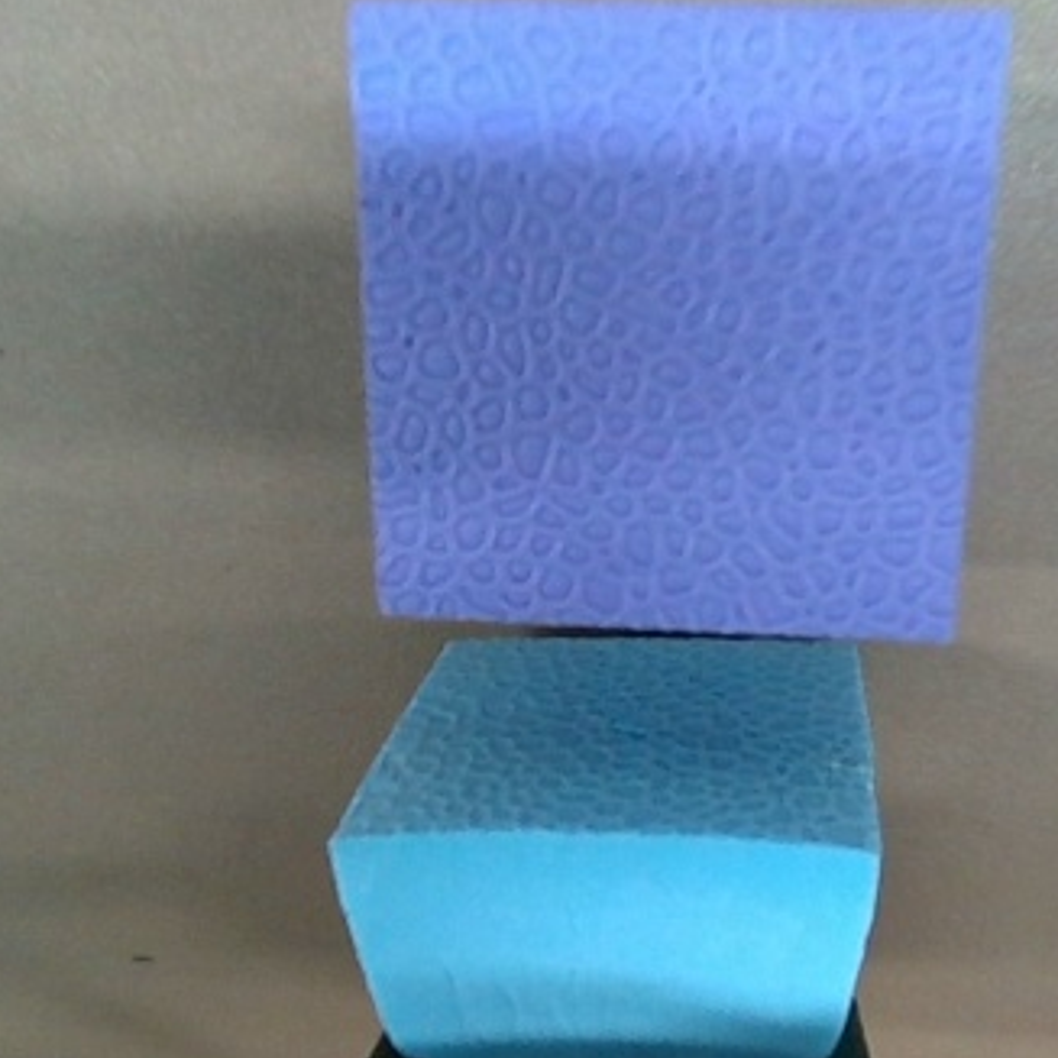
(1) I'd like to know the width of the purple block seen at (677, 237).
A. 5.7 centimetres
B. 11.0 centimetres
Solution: A
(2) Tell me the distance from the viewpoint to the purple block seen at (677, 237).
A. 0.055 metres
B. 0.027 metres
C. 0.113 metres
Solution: C
